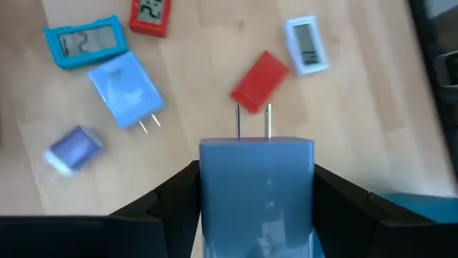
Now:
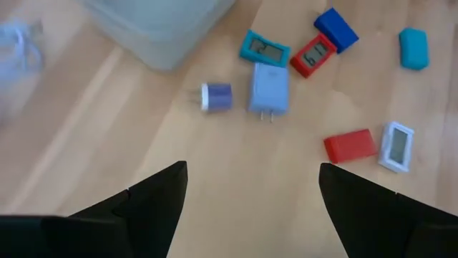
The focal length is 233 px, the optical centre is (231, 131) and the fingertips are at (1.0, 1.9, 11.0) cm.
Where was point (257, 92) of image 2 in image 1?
[114, 110]
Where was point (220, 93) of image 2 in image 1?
[74, 144]
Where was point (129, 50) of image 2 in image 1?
out of view
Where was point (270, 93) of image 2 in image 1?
[130, 99]
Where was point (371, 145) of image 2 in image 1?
[280, 67]
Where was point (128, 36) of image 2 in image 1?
out of view
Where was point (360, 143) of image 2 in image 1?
[268, 74]
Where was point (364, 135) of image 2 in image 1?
[267, 59]
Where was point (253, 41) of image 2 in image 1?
[65, 40]
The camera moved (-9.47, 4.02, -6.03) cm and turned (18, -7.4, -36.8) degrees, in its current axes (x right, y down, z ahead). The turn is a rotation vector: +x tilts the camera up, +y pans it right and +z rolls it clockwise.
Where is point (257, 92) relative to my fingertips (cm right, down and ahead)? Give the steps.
Same point in image 1: (114, 110)
Lens distortion: small
Without the rotation = (114, 110) rotated by (-18, 7.4, 36.8) degrees = (161, 125)
Parallax in x = 161 - 257 = -96 px
Pixels from centre = 161 - 231 = -70 px
Depth = (focal length × move right - pixels from centre × move ahead) / parallax = (233 × (-9.47) - (-70) × (-6.03)) / (-96) = (-2206.51 - 422.1) / (-96) = -2628.61 / (-96) = 27.4 cm
Right of the camera = (x - centre x) × depth / focal length = (257 - 231) × 27.4 / 233 = 3.1 cm
Down from the camera = (y - centre y) × depth / focal length = (92 - 131) × 27.4 / 233 = -4.6 cm
From the fingertips = (right, down, depth) - fingertips = (3.1, -4.6, 27.4) - (1.0, 1.9, 11.0) = (2.1, -6.5, 16.4) cm
Between the fingers? no
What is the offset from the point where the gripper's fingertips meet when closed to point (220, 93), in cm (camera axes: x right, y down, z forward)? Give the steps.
Same point in image 1: (74, 144)
Lens distortion: small
Without the rotation = (74, 144) rotated by (-18, 7.4, 36.8) degrees = (112, 128)
Parallax in x = 112 - 220 = -108 px
Pixels from centre = 112 - 231 = -119 px
Depth = (focal length × move right - pixels from centre × move ahead) / parallax = (233 × (-9.47) - (-119) × (-6.03)) / (-108) = (-2206.51 - 717.57) / (-108) = -2924.08 / (-108) = 27.1 cm
Right of the camera = (x - centre x) × depth / focal length = (220 - 231) × 27.1 / 233 = -1.3 cm
Down from the camera = (y - centre y) × depth / focal length = (93 - 131) × 27.1 / 233 = -4.4 cm
From the fingertips = (right, down, depth) - fingertips = (-1.3, -4.4, 27.1) - (1.0, 1.9, 11.0) = (-2.3, -6.3, 16.1) cm
Between the fingers? no
